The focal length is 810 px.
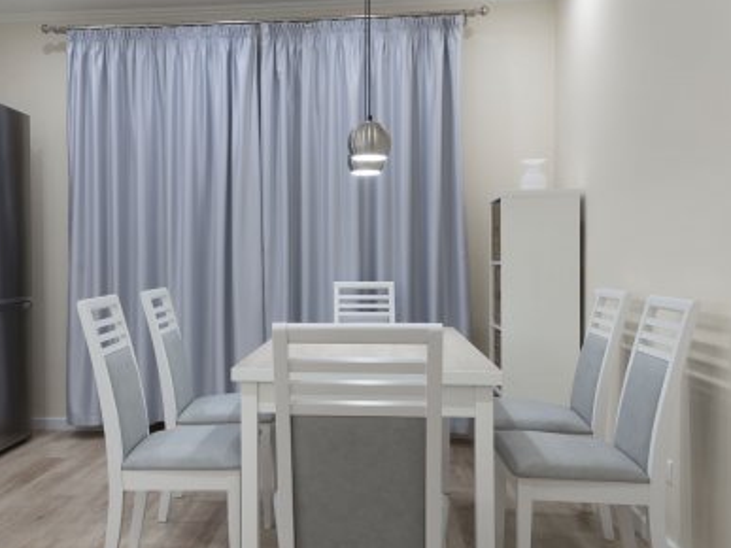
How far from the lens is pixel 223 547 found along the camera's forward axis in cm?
338

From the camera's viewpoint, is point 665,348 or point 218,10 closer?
point 665,348

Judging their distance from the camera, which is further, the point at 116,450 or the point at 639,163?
the point at 639,163

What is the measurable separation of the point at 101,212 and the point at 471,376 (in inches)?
137

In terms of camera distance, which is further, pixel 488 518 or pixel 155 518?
pixel 155 518

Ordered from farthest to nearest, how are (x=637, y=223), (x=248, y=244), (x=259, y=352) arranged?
(x=248, y=244), (x=637, y=223), (x=259, y=352)

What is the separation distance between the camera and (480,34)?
5.52m

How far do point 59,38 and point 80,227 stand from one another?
137cm

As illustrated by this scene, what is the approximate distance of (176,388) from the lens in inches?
143

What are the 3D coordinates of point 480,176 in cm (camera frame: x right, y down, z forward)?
(73, -64, 555)

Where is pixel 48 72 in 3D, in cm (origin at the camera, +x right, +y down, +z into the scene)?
(-224, -142, 546)

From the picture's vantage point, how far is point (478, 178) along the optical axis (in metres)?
5.55

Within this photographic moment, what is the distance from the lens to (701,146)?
10.2ft

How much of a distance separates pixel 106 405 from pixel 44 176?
3.21m

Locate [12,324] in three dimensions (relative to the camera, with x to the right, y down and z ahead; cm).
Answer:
(-228, 32, 493)

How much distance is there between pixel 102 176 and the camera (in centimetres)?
532

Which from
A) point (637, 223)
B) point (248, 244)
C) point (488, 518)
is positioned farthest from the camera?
point (248, 244)

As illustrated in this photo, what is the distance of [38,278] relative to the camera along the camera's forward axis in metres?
5.43

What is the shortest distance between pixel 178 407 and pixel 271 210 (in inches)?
79.2

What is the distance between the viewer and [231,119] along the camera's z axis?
536 cm

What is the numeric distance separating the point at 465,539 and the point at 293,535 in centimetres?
176

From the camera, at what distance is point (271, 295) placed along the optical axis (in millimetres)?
5330

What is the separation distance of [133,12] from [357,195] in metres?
2.02
